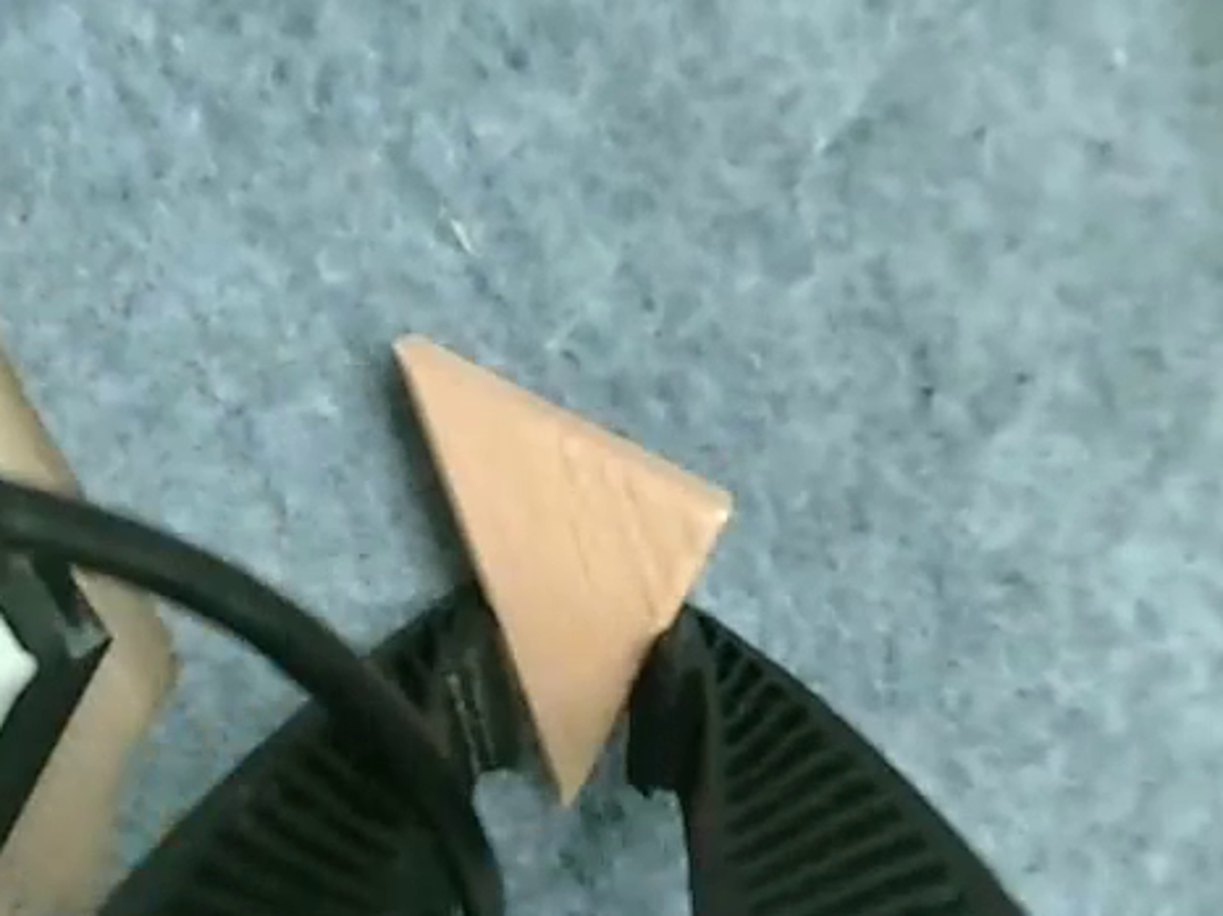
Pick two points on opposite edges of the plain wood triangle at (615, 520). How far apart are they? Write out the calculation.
Physical size ≈ 2.4 cm
Edge pixels: (479, 571), (710, 485)
Size in the image = sqrt((710 - 479)^2 + (571 - 485)^2) = 246 px
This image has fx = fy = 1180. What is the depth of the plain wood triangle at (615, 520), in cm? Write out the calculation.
Distance from the camera = focal length * physical size / size in the image = 1180 * 2.4 / 246 = 11.5 cm
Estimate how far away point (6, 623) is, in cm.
11.5
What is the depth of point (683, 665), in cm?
10.8
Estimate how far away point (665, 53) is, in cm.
11.2
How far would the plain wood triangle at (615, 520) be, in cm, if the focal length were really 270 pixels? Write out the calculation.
Distance from the camera = focal length * physical size / size in the image = 270 * 2.4 / 246 = 2.6 cm
